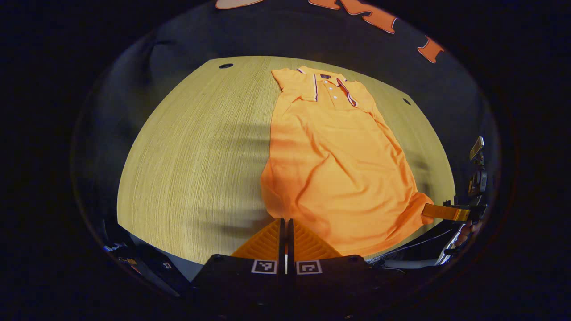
| orange polo shirt pixel | x=334, y=157 |
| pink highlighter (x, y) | Not found. |
| wooden table visible | Y. |
| measured depth of the surface at x=340, y=163 | 0.240 m. |
